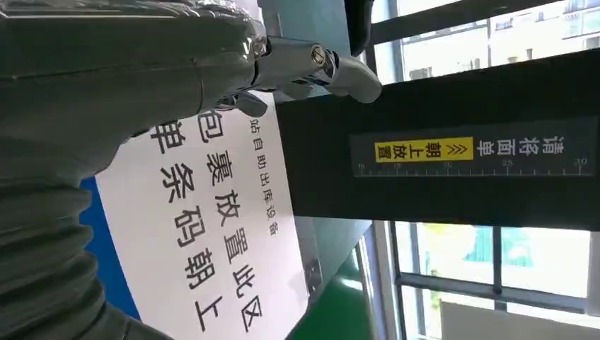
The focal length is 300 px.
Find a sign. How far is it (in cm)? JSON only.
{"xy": [546, 148], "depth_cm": 23.7}
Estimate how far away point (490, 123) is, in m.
0.252
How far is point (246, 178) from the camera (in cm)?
30.8
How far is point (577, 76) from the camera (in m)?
0.216
